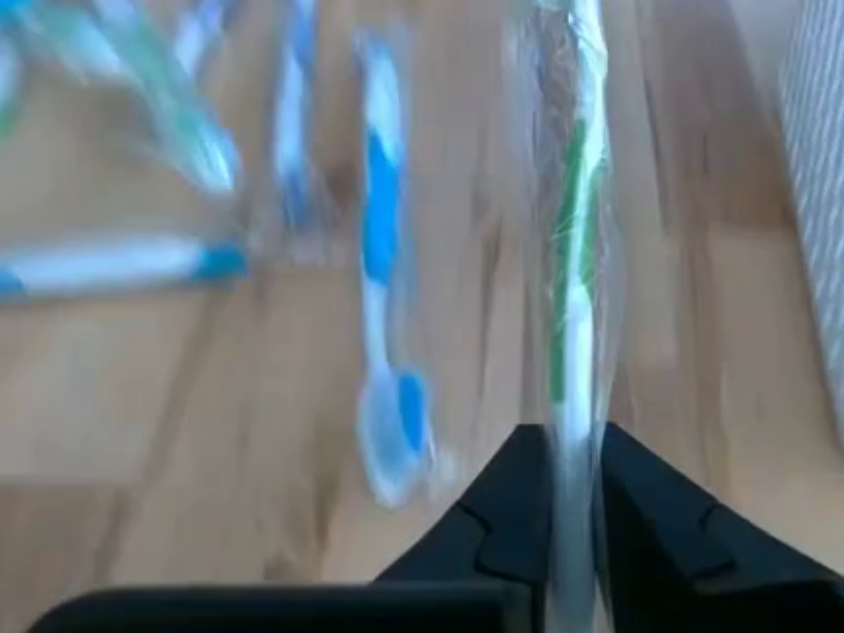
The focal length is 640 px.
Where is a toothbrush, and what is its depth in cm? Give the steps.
Pixel: (133, 262)
Opposite edges: (56, 247), (62, 297)
Apparent size = sqrt((62 - 56)**2 + (297 - 247)**2) = 50 px
Actual size ~ 1.5 cm
Depth = focal length * actual size / apparent size = 640 * 1.5 / 50 = 19.2 cm
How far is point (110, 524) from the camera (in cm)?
14.8
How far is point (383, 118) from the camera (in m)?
0.223
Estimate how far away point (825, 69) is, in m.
0.183
